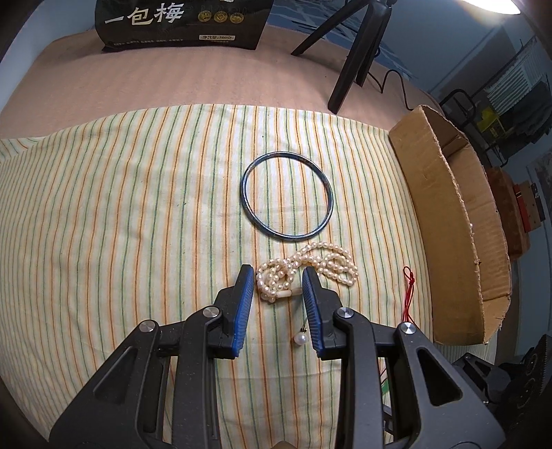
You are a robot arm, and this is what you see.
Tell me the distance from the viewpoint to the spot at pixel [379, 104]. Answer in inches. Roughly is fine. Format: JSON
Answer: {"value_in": 10}
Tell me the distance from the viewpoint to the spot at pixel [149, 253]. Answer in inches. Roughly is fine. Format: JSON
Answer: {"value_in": 4}
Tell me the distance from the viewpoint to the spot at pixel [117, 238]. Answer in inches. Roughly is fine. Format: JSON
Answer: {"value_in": 4}
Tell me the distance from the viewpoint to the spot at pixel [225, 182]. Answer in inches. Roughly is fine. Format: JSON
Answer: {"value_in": 5}
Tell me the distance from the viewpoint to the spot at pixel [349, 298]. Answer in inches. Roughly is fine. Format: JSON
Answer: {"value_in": 5}
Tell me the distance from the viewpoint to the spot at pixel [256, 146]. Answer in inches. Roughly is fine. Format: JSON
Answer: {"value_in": 6}
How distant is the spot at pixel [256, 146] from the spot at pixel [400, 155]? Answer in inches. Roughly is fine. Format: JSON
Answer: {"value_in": 6}
